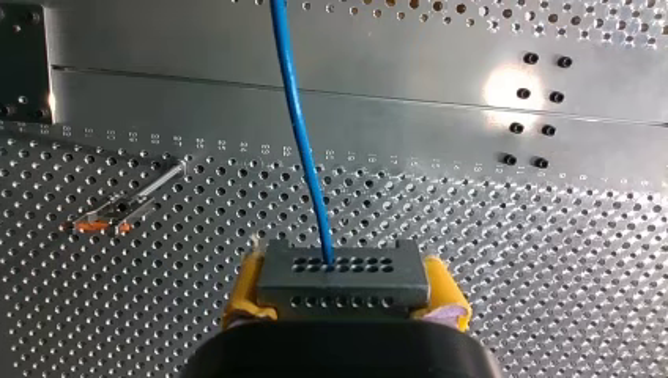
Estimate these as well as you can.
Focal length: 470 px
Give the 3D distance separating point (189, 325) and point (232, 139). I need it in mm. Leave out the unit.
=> 202
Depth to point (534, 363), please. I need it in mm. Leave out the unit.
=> 513
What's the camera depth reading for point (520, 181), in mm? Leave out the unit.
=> 450
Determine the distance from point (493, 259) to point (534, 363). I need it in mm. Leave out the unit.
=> 134
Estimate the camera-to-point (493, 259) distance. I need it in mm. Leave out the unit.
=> 475
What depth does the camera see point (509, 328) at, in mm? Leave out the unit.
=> 500
